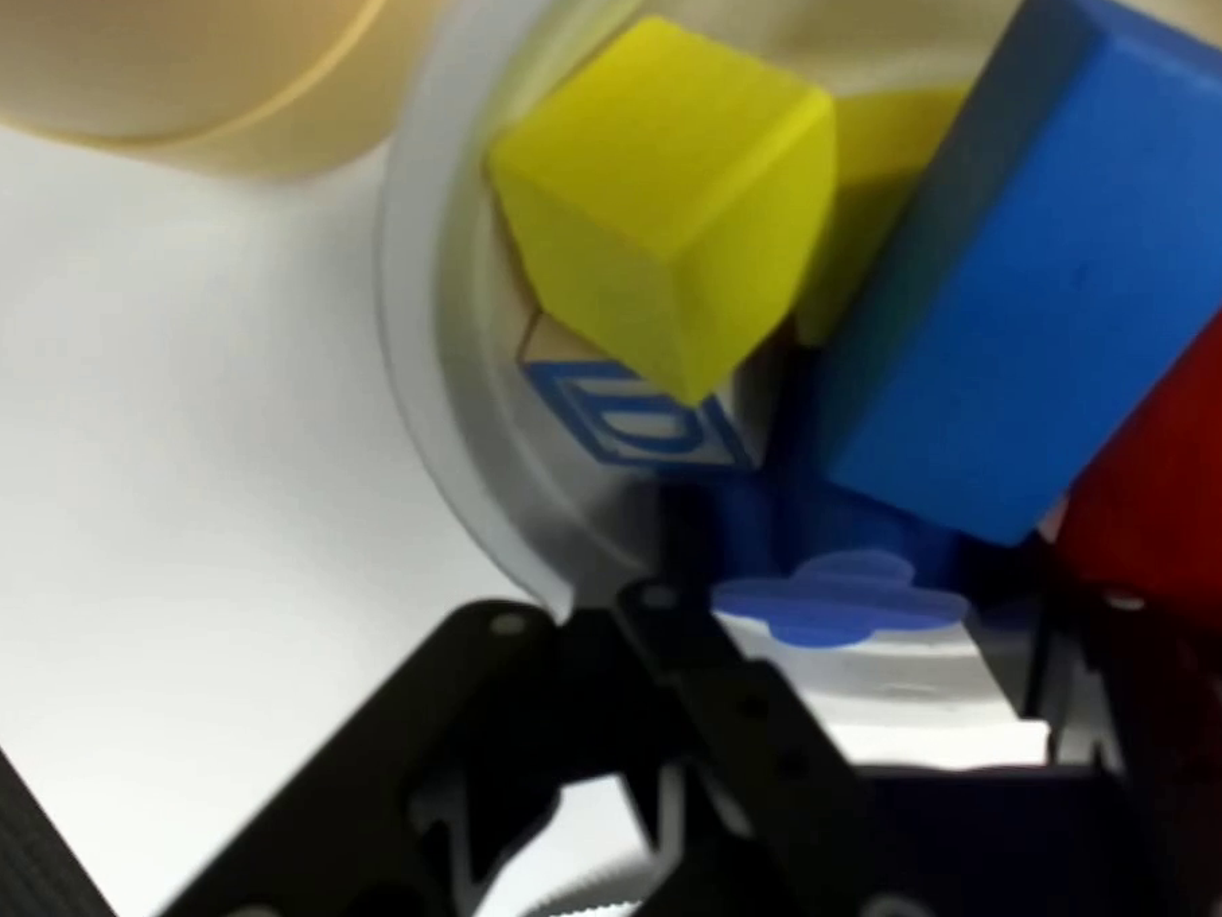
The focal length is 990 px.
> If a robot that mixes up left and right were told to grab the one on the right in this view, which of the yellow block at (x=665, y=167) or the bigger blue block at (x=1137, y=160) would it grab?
the yellow block
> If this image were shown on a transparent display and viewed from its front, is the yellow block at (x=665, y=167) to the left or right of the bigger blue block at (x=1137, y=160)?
left
